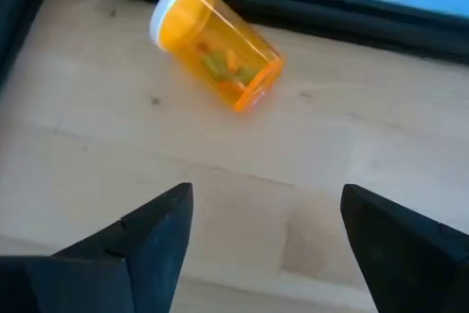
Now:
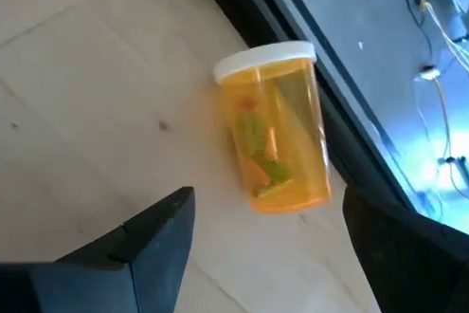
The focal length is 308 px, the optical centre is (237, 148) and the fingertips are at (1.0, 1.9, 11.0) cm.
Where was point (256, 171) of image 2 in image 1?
[230, 86]
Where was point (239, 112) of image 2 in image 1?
[197, 57]
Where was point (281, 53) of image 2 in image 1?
out of view
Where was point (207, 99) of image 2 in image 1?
[176, 62]
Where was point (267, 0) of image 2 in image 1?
out of view
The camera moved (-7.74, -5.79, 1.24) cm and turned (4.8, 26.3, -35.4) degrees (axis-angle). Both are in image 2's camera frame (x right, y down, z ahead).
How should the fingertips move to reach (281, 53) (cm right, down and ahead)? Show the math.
Match in image 1: out of view, so can't triangulate
Depth ≈ 12.2 cm
Right of the camera = (x - centre x) × depth / focal length = (281 - 237) × 12.2 / 308 = 1.7 cm
Down from the camera = (y - centre y) × depth / focal length = (53 - 148) × 12.2 / 308 = -3.8 cm
Offset = (right, down, depth) - fingertips = (1.7, -3.8, 12.2) - (1.0, 1.9, 11.0) = (0.7, -5.7, 1.2) cm
Between the fingers? no
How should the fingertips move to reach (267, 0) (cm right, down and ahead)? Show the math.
Match in image 1: out of view, so can't triangulate
Depth ≈ 15.7 cm
Right of the camera = (x - centre x) × depth / focal length = (267 - 237) × 15.7 / 308 = 1.5 cm
Down from the camera = (y - centre y) × depth / focal length = (0 - 148) × 15.7 / 308 = -7.5 cm
Offset = (right, down, depth) - fingertips = (1.5, -7.5, 15.7) - (1.0, 1.9, 11.0) = (0.5, -9.4, 4.7) cm
Between the fingers? no
